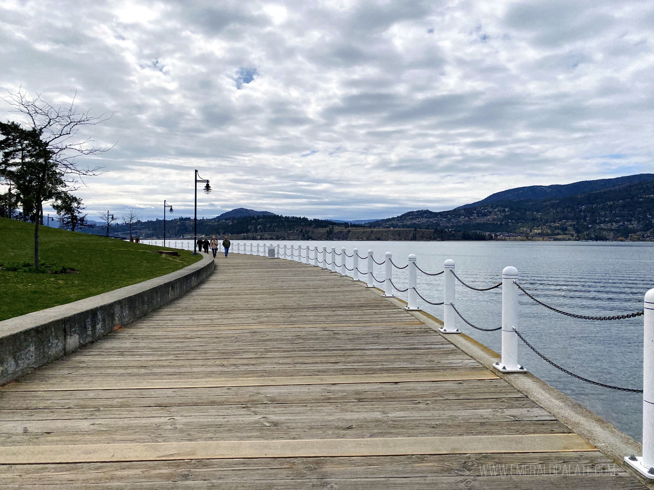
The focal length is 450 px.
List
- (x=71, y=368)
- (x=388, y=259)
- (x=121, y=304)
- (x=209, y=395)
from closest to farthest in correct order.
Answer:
(x=209, y=395) < (x=71, y=368) < (x=121, y=304) < (x=388, y=259)

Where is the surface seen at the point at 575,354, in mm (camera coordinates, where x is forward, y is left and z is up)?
(22016, -12179, -5388)

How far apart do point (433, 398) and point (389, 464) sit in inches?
52.6

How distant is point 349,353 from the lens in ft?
19.6

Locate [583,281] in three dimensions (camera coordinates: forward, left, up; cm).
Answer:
(5478, -3137, -449)

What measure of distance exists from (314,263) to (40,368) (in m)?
21.6

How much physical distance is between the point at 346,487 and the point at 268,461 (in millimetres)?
609

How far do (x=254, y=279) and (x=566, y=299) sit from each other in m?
31.9

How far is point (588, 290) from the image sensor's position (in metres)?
45.8

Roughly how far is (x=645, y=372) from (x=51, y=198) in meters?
55.1

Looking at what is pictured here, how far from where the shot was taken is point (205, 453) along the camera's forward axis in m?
3.21

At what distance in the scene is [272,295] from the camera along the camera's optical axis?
12266mm

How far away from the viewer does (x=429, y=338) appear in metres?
6.79

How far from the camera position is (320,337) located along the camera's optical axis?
6.93m

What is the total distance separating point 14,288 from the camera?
37.6ft

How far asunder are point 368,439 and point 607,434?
6.29 feet

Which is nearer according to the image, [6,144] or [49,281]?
[49,281]

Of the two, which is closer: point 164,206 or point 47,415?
point 47,415

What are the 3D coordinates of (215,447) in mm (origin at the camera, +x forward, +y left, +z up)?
(3293, 818, -1490)

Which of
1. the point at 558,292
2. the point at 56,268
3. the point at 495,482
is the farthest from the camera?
the point at 558,292

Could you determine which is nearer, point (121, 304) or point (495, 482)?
point (495, 482)

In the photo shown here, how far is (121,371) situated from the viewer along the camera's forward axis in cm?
516

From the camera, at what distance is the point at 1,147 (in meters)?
46.4
